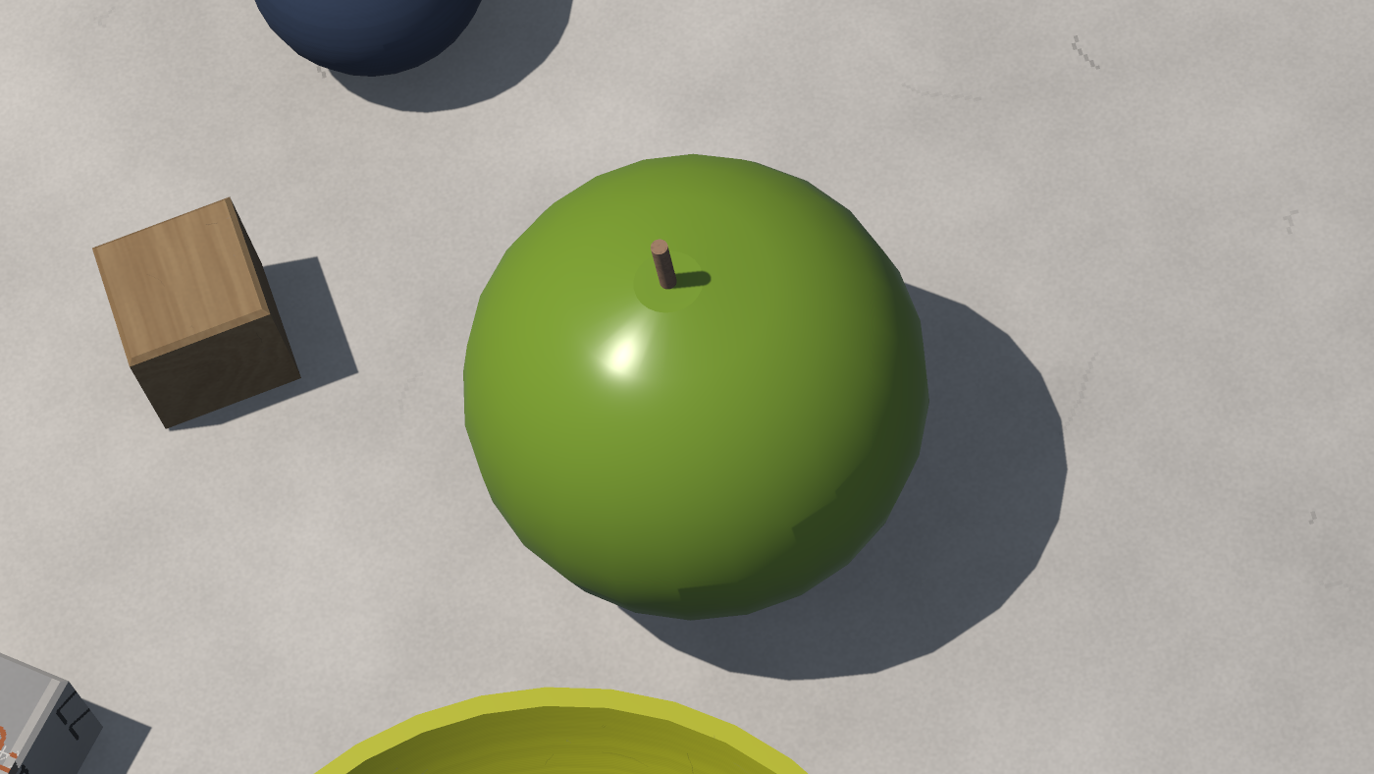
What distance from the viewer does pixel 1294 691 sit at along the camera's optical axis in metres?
0.510

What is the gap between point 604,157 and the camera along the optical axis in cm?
57.0

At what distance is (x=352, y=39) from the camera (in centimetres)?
55.7

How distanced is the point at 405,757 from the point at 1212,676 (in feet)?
0.412

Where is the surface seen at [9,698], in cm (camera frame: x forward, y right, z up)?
(51.3, -10.5, -4.8)

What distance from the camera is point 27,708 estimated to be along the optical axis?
1.680 feet

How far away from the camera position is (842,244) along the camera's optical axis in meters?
0.492

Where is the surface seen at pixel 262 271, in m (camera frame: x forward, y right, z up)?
(0.561, -0.072, 0.020)

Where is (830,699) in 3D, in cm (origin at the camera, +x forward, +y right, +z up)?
(51.9, 2.3, -4.9)

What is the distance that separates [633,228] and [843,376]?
0.038m

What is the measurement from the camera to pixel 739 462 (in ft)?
1.565

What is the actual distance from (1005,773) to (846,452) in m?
0.062

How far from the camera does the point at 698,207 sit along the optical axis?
48.8cm

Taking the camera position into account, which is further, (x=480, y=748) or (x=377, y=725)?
(x=377, y=725)

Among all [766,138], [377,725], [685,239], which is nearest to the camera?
[685,239]

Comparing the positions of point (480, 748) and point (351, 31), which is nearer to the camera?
point (480, 748)

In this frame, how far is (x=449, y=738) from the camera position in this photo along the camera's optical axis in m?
0.489

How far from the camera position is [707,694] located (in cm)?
52.2

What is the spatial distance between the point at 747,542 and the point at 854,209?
94 mm

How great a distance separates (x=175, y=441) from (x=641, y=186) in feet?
0.350

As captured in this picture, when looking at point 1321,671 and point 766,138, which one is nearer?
point 1321,671

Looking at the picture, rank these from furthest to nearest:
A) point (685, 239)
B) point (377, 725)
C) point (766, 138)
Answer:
point (766, 138) > point (377, 725) > point (685, 239)

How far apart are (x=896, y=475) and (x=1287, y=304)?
3.32 inches
